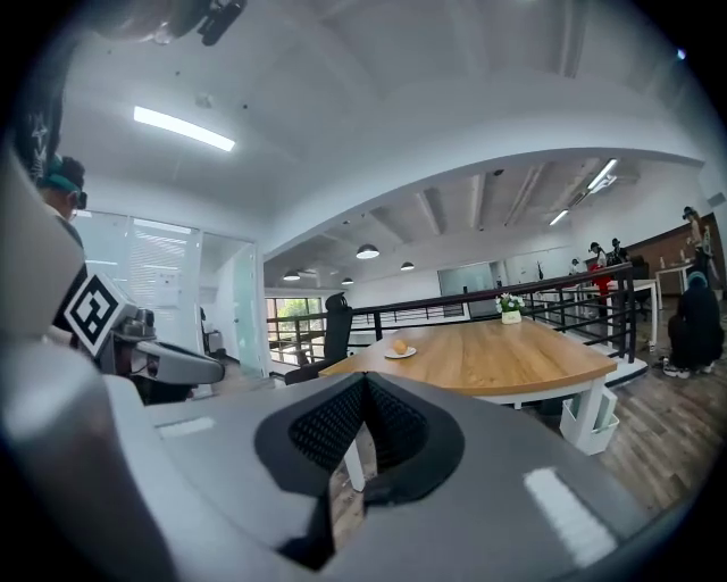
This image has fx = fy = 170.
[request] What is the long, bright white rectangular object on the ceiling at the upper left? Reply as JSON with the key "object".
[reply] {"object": "ceiling light"}
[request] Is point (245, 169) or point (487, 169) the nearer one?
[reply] point (487, 169)
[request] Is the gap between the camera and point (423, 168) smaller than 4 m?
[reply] yes
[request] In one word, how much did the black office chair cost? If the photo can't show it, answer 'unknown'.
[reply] Unknown
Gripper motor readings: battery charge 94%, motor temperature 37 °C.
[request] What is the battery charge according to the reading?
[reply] 94%
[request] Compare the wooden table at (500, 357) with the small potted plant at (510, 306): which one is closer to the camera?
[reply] wooden table
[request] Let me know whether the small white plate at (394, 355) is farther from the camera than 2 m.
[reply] no
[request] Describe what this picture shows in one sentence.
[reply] A wide-angle view of a bright office with a wooden-topped table, a dark railing behind it, hanging lamps, and a few people in the room, with a gripper in the foreground.
